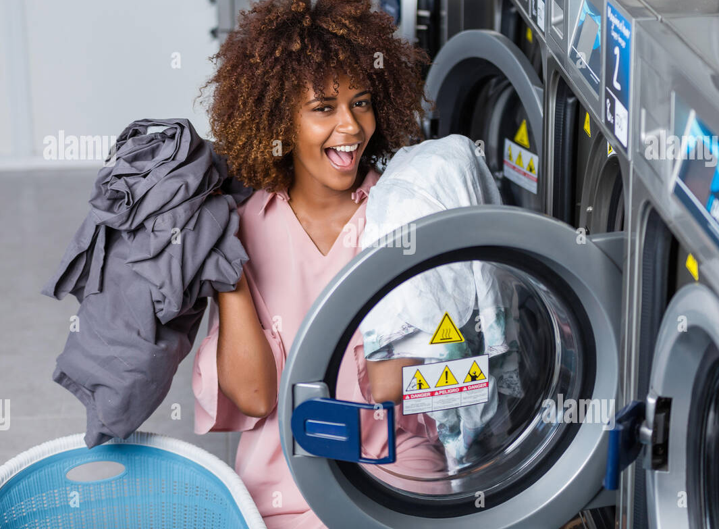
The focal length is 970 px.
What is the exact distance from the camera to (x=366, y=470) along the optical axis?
150cm

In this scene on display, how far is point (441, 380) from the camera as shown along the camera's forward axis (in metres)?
1.49

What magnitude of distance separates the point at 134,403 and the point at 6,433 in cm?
128

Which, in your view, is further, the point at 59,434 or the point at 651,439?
the point at 59,434

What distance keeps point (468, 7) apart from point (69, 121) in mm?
2439

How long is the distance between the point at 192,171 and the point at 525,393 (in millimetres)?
629

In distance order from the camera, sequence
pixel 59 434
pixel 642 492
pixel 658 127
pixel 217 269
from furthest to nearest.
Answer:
pixel 59 434
pixel 217 269
pixel 642 492
pixel 658 127

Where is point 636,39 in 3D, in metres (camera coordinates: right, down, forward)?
(0.33, -0.27, 1.15)

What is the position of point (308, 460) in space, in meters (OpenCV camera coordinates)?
(-0.07, 0.28, 1.40)

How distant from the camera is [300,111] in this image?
1.64 meters

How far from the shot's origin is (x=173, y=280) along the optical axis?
1.45 meters

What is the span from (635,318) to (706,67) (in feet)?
1.27

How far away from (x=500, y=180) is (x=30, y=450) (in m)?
1.30

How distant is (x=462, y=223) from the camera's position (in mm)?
1280

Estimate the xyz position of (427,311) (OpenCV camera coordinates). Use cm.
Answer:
(10, 7, 145)

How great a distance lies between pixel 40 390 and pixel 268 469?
4.31 ft

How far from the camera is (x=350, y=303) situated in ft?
4.30

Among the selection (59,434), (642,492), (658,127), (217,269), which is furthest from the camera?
(59,434)

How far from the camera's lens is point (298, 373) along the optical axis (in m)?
1.35

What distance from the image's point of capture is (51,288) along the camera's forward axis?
5.09 feet

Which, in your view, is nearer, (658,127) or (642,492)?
(658,127)

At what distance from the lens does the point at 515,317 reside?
4.94ft

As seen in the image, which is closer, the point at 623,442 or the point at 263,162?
the point at 623,442
